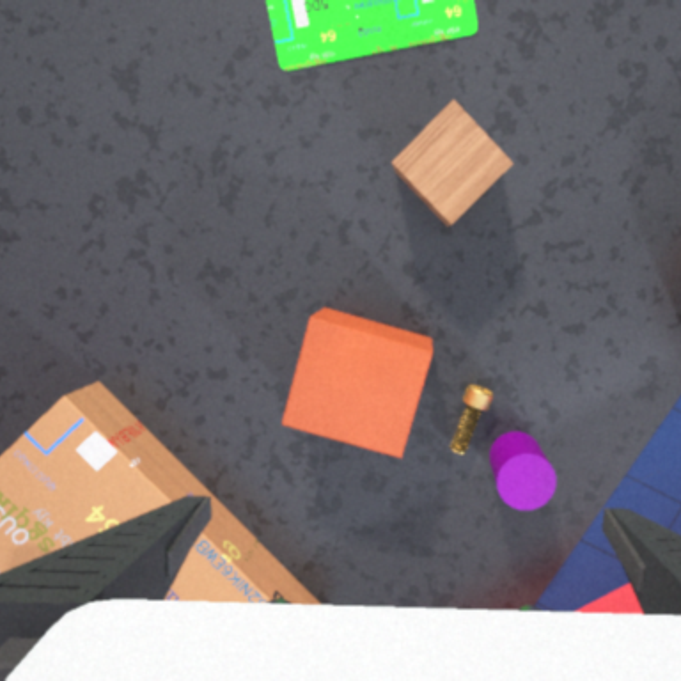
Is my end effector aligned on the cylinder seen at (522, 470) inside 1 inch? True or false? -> False
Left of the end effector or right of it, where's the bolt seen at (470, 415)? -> Right!
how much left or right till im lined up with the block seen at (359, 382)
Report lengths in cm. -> About 2.1 centimeters to the left.
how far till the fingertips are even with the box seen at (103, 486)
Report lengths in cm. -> 11.7 centimeters.
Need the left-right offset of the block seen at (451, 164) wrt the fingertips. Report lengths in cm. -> Roughly 1.5 centimeters to the right.
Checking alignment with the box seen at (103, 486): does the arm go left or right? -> Confirmed: left.
